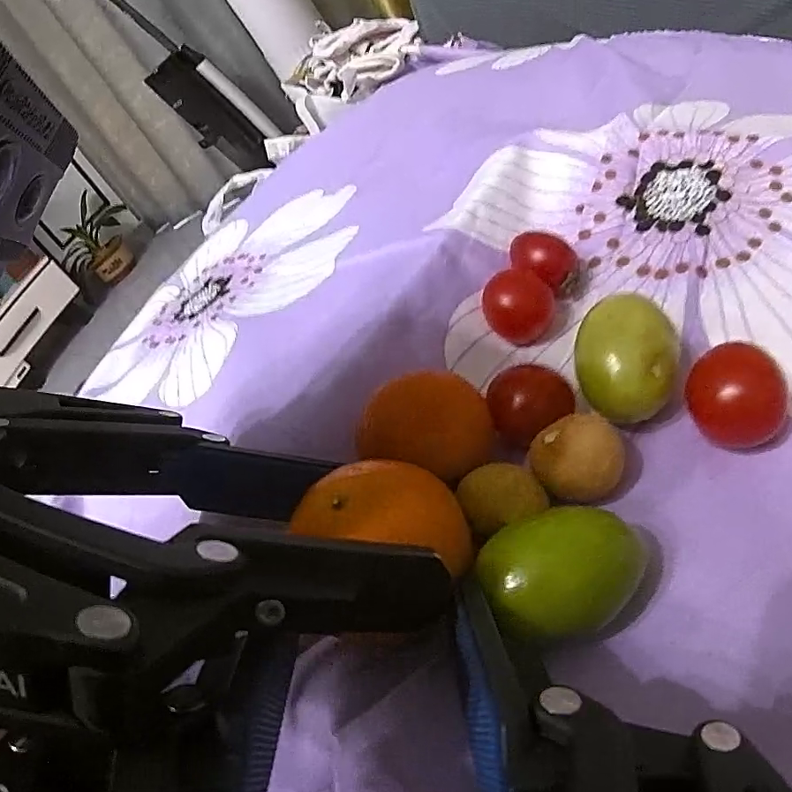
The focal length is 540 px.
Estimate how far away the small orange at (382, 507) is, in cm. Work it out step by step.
Real span ~ 3.8 cm
Edge pixels: (310, 488), (469, 530)
Span in the image = sqrt((469 - 310)**2 + (530 - 488)**2) = 164 px
Distance = focal length * real span / span in the image = 540 * 3.8 / 164 = 12.5 cm
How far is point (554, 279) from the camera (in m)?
0.199
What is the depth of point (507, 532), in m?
0.125
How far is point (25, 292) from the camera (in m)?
1.694
